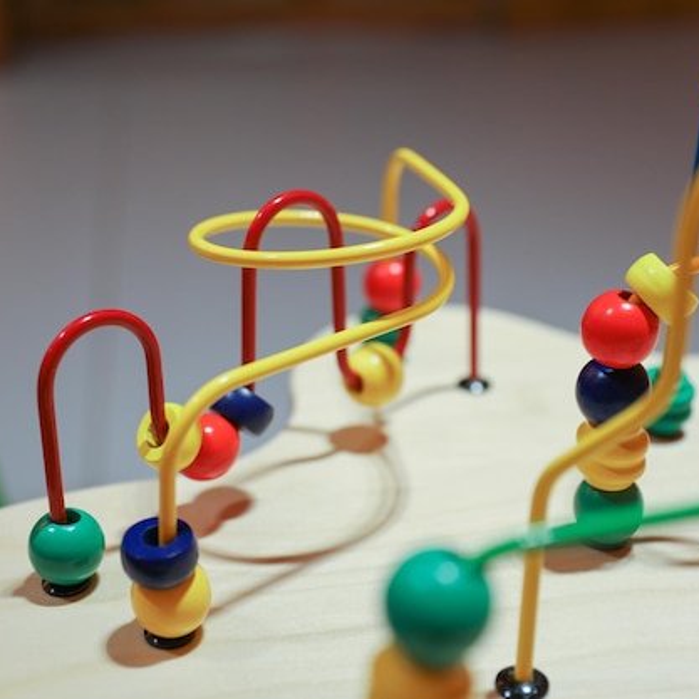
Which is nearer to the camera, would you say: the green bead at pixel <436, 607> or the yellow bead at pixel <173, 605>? green bead
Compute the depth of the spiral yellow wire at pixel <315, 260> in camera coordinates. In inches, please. 26.7
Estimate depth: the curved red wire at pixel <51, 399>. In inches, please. 25.7
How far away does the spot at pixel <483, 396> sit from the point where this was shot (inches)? 32.7
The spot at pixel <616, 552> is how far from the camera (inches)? 27.7
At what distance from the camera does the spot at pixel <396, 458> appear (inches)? 30.7
